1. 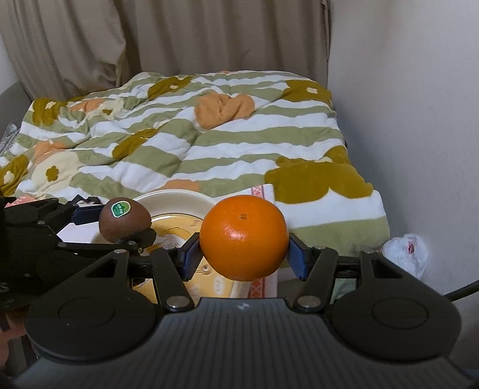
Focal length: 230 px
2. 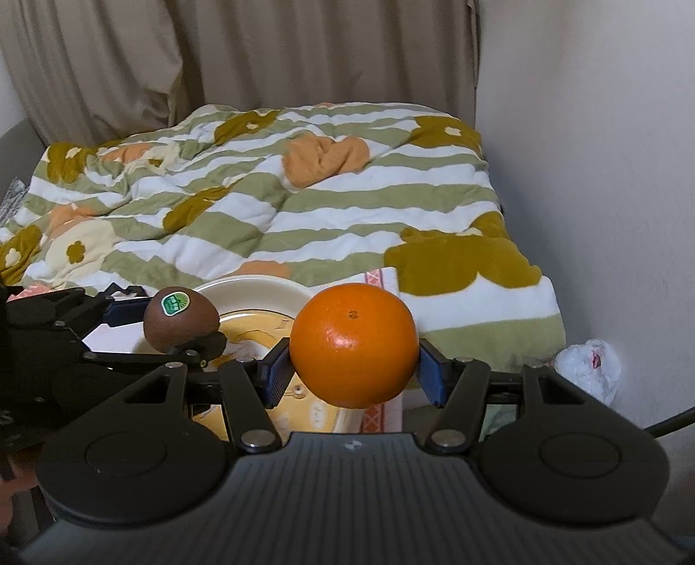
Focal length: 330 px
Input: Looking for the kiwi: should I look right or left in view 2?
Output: left
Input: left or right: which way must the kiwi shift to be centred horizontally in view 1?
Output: right
